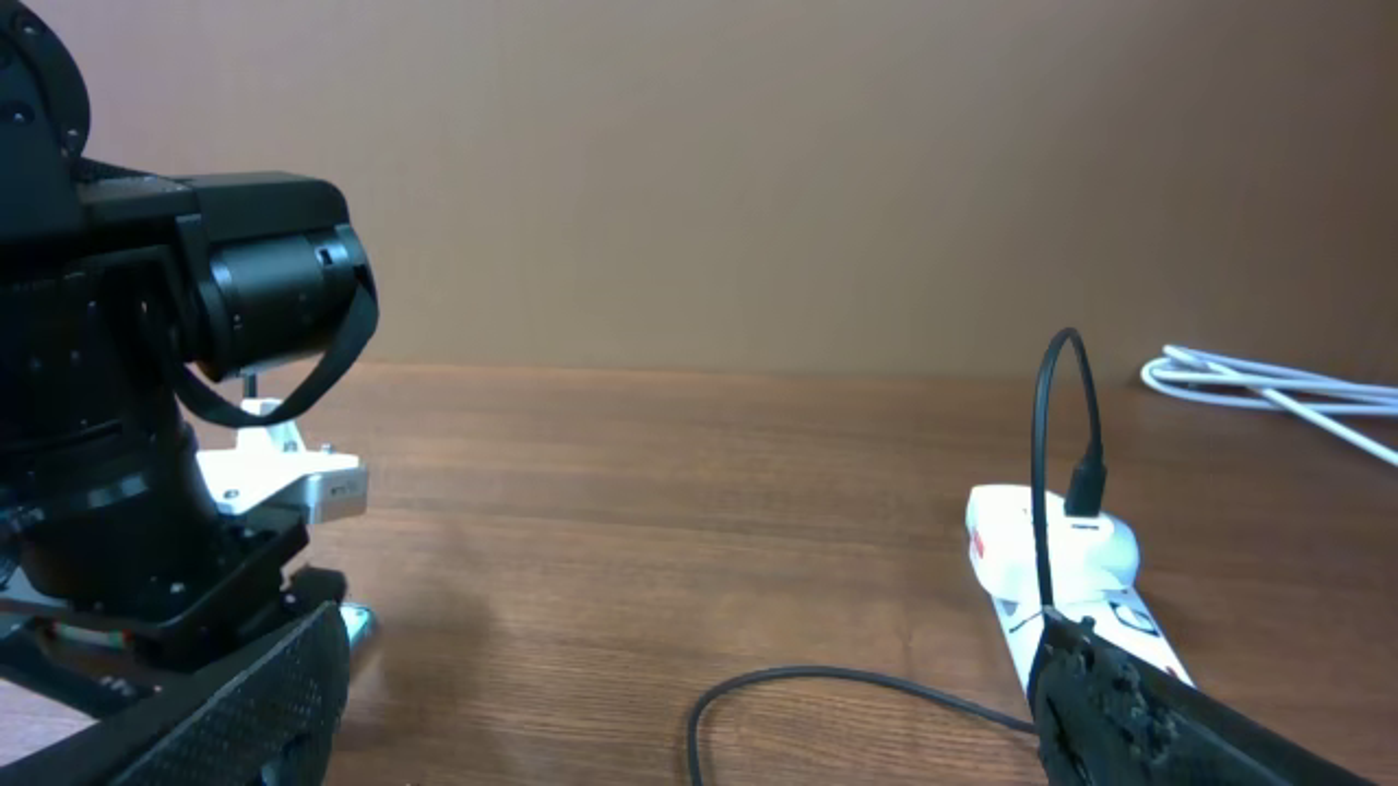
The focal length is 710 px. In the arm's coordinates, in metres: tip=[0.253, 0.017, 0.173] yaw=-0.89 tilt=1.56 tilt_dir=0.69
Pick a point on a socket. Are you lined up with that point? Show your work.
Socket: at (1060, 544)
Going straight down, the gripper lands: below the picture
Offset right in the picture ≈ 0.163 m
Offset up in the picture ≈ 0.191 m
Picture right, in the arm's axes = (cos(yaw), sin(yaw)) = (cos(-0.89), sin(-0.89)) = (0.629, -0.777)
Picture up, in the arm's axes = (-sin(yaw), cos(yaw)) = (0.777, 0.629)
Move = offset right × picture right + offset up × picture up = 0.163 × (0.629, -0.777) + 0.191 × (0.777, 0.629) = (0.251, -0.007) m
Target = tip + move = (0.253, 0.017) + (0.251, -0.007) = (0.504, 0.010) m
Length of the move = √(0.251² + (-0.007)²) = 0.251 m
Lined up (within 0.02 m)? 0.251 ≥ 0.02, so no
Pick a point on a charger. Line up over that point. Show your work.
Charger: at (877, 682)
Going straight down, the gripper lands: below the picture
Offset right in the picture ≈ 0.080 m
Offset up in the picture ≈ 0.164 m
Picture right, in the arm's axes = (cos(yaw), sin(yaw)) = (cos(-0.89), sin(-0.89)) = (0.629, -0.777)
Picture up, in the arm's axes = (-sin(yaw), cos(yaw)) = (0.777, 0.629)
Move = offset right × picture right + offset up × picture up = 0.080 × (0.629, -0.777) + 0.164 × (0.777, 0.629) = (0.178, 0.041) m
Target = tip + move = (0.253, 0.017) + (0.178, 0.041) = (0.431, 0.058) m
Length of the move = √(0.178² + 0.041²) = 0.183 m
Lined up already (within 0.02 m)? 0.183 ≥ 0.02, so no
